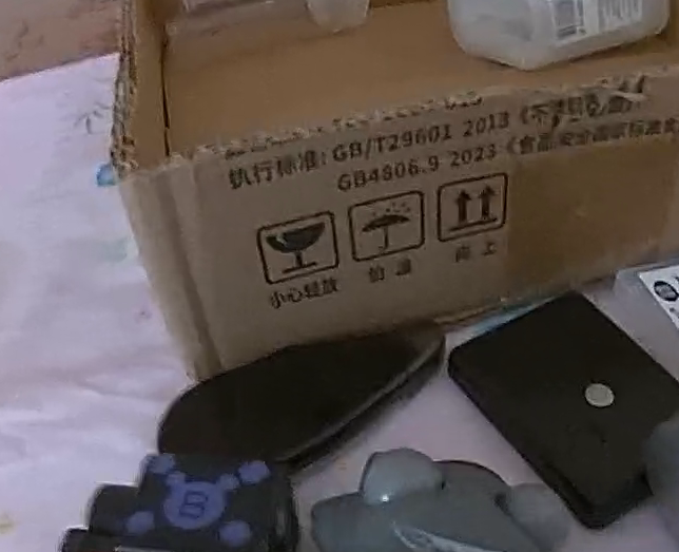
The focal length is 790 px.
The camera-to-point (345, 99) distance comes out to 34 cm.
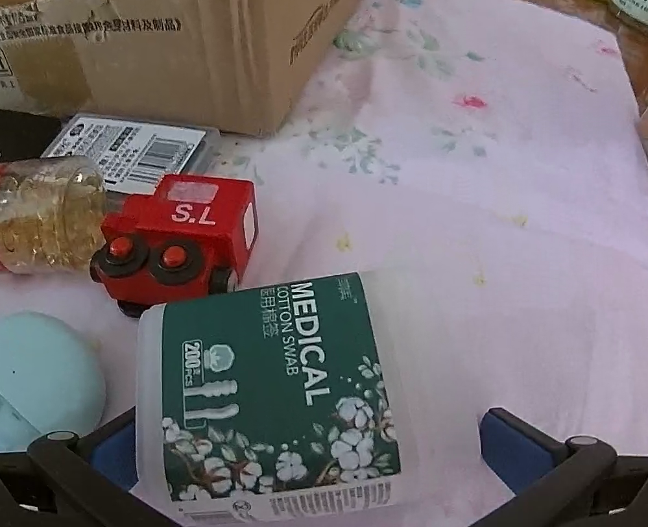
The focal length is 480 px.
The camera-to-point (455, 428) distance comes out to 15 cm.
